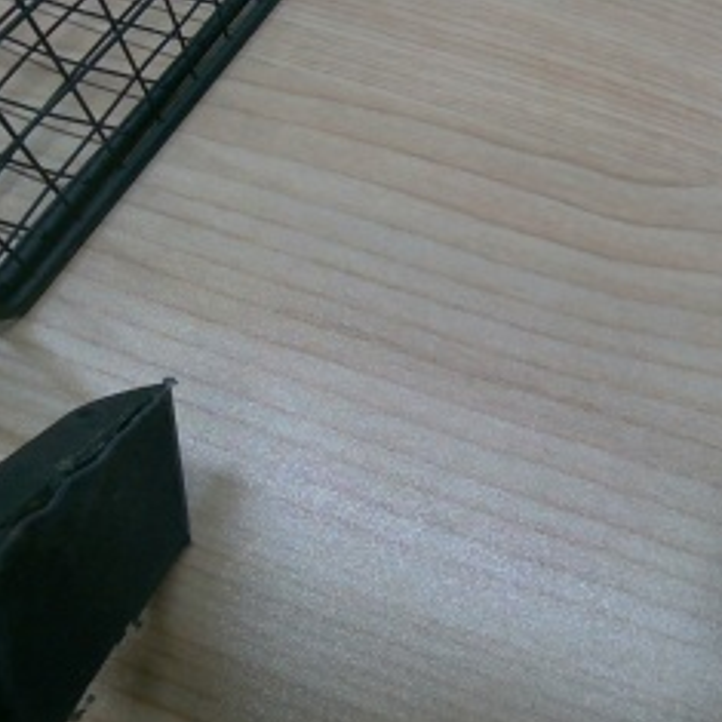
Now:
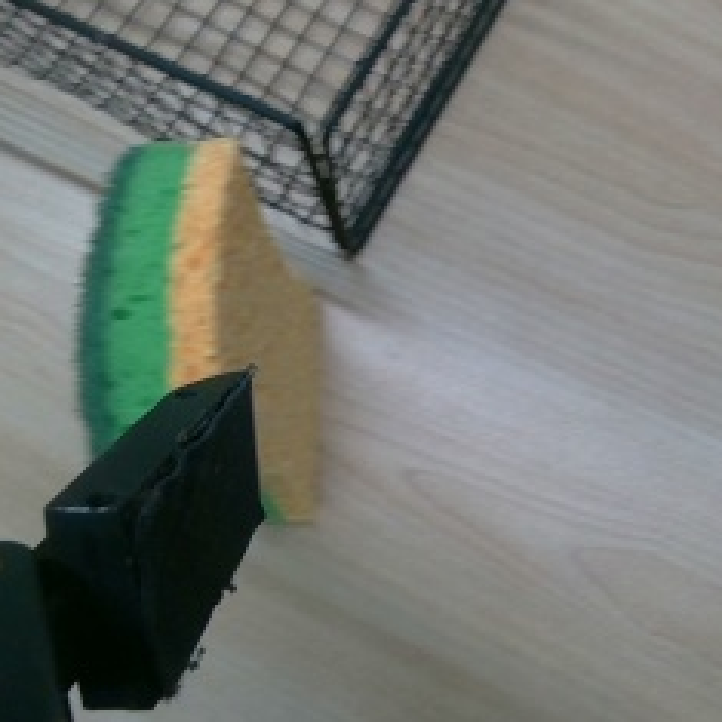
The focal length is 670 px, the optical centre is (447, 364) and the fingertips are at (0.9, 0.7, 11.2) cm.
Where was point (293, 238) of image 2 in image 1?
out of view
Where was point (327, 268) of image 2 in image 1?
out of view
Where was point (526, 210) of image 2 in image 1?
[377, 212]
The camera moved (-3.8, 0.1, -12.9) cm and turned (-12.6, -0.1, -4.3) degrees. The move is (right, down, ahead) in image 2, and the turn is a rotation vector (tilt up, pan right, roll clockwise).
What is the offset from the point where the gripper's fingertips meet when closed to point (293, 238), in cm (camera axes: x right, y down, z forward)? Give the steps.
Match in image 1: out of view, so can't triangulate
Depth: about 23.8 cm
Right of the camera = (x - centre x) * depth / focal length = (293 - 447) * 23.8 / 670 = -5.5 cm
Down from the camera = (y - centre y) * depth / focal length = (238 - 364) * 23.8 / 670 = -4.5 cm
Offset = (right, down, depth) - fingertips = (-5.5, -4.5, 23.8) - (0.9, 0.7, 11.2) = (-6.4, -5.2, 12.6) cm
If I closed now, would that point be between the fingertips? no
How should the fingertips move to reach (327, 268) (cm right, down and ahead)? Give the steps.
Match in image 1: out of view, so can't triangulate
Depth: about 23.5 cm
Right of the camera = (x - centre x) * depth / focal length = (327 - 447) * 23.5 / 670 = -4.2 cm
Down from the camera = (y - centre y) * depth / focal length = (268 - 364) * 23.5 / 670 = -3.4 cm
Offset = (right, down, depth) - fingertips = (-4.2, -3.4, 23.5) - (0.9, 0.7, 11.2) = (-5.1, -4.1, 12.3) cm
If I closed now, would that point be between the fingertips? no
